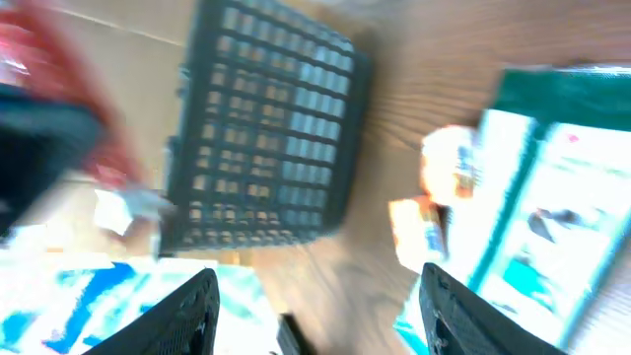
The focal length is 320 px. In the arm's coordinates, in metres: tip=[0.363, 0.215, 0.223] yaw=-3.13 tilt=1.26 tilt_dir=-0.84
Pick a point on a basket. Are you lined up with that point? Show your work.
Basket: pixel (277, 73)
Where the gripper would land if it went straight down: right of the picture
Error right in the picture ≈ -0.261 m
Error up in the picture ≈ 0.294 m
Picture right, in the arm's axes = (cos(yaw), sin(yaw)) = (cos(-3.13), sin(-3.13)) = (-1.000, -0.012)
Picture up, in the arm's axes = (-sin(yaw), cos(yaw)) = (0.012, -1.000)
Move = error right · picture right + error up · picture up = -0.261 · (-1.000, -0.012) + 0.294 · (0.012, -1.000) = (0.265, -0.291) m
New position = tip + move = (0.363, 0.215) + (0.265, -0.291) = (0.628, -0.076) m
Length of the move = √(0.265² + (-0.291)²) = 0.394 m
Lined up (within 0.02 m)? 0.394 ≥ 0.02, so no
